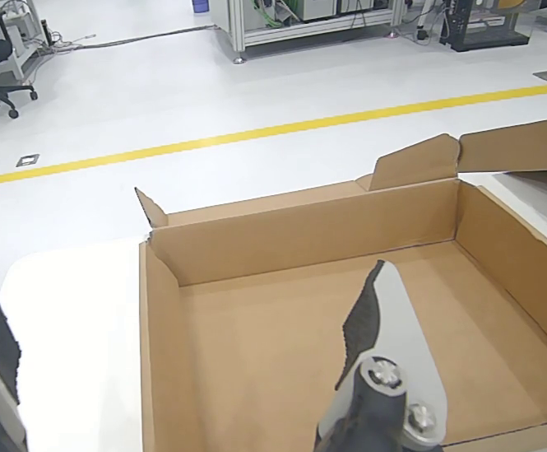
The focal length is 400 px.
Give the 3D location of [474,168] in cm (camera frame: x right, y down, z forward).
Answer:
(25.4, -7.4, 58.7)

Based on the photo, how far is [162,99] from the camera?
255.6cm

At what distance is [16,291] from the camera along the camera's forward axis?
1.296 ft

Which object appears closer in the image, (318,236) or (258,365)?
(258,365)

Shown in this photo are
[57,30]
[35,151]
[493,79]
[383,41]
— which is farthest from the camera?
[57,30]

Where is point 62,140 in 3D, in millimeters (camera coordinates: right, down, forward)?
(-1254, -534, 2187)

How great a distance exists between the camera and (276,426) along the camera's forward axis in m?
0.295

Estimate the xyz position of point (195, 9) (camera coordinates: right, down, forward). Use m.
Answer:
(-0.786, -2.261, 4.078)

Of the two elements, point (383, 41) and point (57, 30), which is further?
point (57, 30)

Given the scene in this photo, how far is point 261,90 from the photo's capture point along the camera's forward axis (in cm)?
255.9

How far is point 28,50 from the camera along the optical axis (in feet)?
10.448

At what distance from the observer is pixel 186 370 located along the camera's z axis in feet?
1.017

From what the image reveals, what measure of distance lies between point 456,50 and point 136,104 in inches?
83.38

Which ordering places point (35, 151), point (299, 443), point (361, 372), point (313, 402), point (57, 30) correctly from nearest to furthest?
1. point (361, 372)
2. point (299, 443)
3. point (313, 402)
4. point (35, 151)
5. point (57, 30)

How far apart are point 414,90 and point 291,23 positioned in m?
1.165

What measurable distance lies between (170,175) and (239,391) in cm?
167.0

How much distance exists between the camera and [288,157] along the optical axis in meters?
1.973

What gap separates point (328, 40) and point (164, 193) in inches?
82.49

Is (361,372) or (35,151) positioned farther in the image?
(35,151)

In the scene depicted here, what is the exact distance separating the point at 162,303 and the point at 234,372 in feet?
0.273

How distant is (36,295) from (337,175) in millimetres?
1579

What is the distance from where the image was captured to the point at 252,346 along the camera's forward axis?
1.145 ft

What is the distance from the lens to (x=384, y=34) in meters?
3.230
